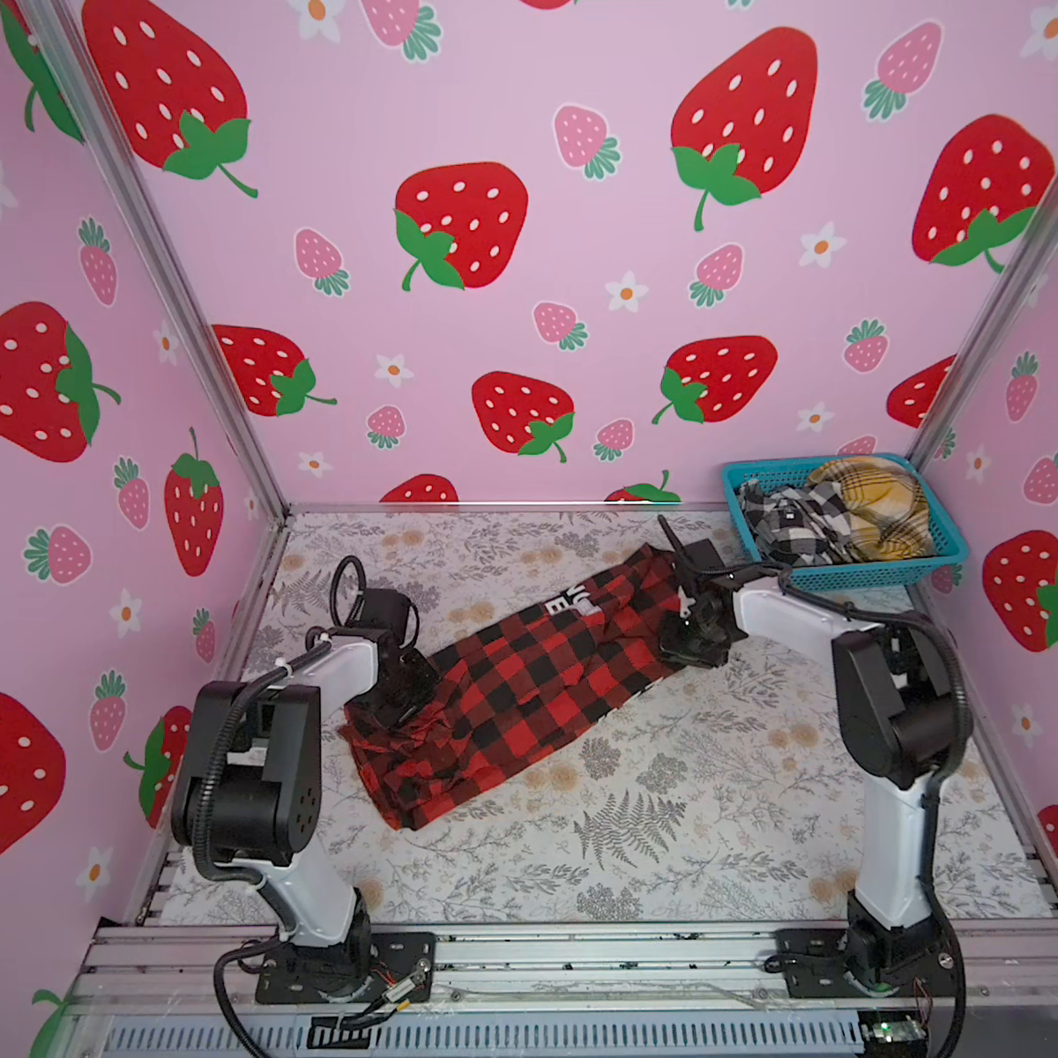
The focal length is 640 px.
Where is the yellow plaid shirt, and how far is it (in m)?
(887, 510), 1.090 m
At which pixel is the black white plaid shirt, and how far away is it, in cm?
(808, 525), 107.9 cm
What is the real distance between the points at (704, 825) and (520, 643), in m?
0.374
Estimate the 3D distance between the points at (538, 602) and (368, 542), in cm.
34.2
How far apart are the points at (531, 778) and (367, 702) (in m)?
0.252
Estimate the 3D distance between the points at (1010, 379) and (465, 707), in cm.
94.4
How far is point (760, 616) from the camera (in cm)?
70.6
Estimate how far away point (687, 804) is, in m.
0.879
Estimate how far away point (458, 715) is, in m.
0.935
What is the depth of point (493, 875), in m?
0.823
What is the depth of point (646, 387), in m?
1.082
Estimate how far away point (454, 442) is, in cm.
116.4
